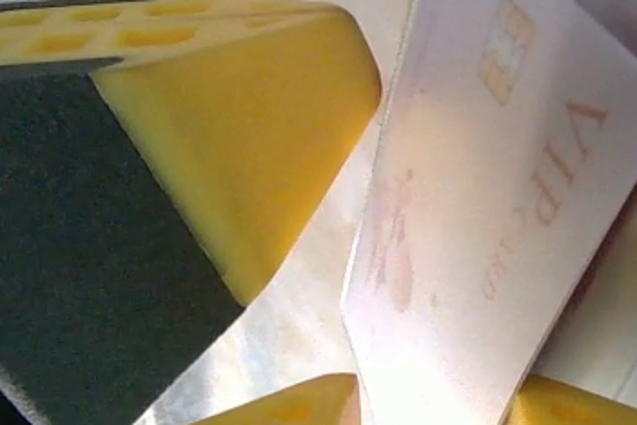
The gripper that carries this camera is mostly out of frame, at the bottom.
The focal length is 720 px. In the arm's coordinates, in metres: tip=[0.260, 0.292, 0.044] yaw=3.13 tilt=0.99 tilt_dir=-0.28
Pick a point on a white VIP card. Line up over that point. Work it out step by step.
White VIP card: pixel (481, 224)
Spot straight below the gripper: (588, 346)
Offset right in the picture ≈ 0.005 m, after correcting for the viewing angle (in raw pixels, the point is left of the landing spot)
Offset up in the picture ≈ 0.026 m
Picture right, in the arm's axes = (cos(yaw), sin(yaw)) = (cos(3.13), sin(3.13)) = (-1.000, 0.012)
Picture up, in the arm's axes = (-sin(yaw), cos(yaw)) = (-0.012, -1.000)
Move = offset right * picture right + offset up * picture up = 0.005 * (-1.000, 0.012) + 0.026 * (-0.012, -1.000) = (-0.005, -0.026) m
Target = tip + move = (0.260, 0.292) + (-0.005, -0.026) = (0.255, 0.266) m
Distance to move = sqrt((-0.005)^2 + (-0.026)^2) = 0.026 m
Lined up already (within 0.02 m)? 0.026 >= 0.02, so no
